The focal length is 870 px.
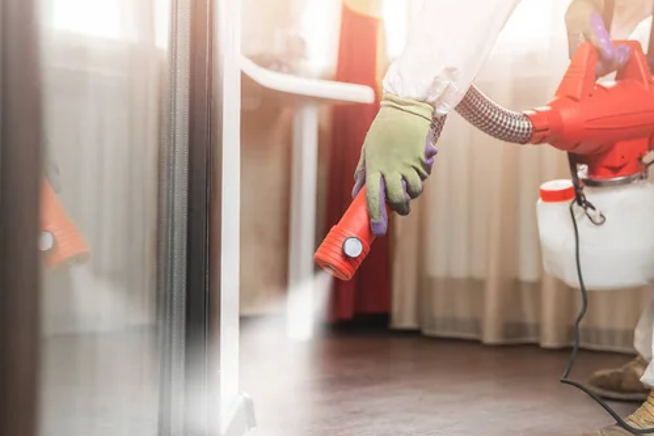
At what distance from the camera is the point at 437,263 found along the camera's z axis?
6.98ft

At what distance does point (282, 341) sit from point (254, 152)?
0.48 metres

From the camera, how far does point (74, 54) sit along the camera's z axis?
564 millimetres

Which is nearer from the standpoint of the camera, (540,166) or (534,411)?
(534,411)

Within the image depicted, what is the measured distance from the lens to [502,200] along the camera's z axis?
2.02 metres

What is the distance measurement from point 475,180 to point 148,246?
1.38m

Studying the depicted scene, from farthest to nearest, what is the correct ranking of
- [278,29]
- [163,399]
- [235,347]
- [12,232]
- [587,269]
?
[278,29], [587,269], [235,347], [163,399], [12,232]

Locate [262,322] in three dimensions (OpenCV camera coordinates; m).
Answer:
(-0.16, 0.26, 2.16)

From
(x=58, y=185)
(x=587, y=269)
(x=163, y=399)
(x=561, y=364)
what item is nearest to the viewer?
(x=58, y=185)

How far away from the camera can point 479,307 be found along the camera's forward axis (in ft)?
6.88

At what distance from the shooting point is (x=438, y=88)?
964 mm

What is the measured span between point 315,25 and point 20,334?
1.79m

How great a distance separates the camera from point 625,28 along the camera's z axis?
1.46 m

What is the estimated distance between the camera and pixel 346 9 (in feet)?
7.07

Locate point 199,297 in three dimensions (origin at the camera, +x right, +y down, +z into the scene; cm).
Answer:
(-13, 8, 88)

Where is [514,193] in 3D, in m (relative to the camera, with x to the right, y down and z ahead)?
(0.44, -0.06, 2.04)

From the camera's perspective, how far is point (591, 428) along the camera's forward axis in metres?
1.23

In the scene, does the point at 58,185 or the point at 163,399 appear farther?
the point at 163,399

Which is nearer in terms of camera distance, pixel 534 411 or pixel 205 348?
pixel 205 348

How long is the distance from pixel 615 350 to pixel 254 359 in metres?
0.80

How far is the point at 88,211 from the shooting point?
625 mm

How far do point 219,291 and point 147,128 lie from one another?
0.68ft

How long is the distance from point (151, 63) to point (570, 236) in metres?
0.74
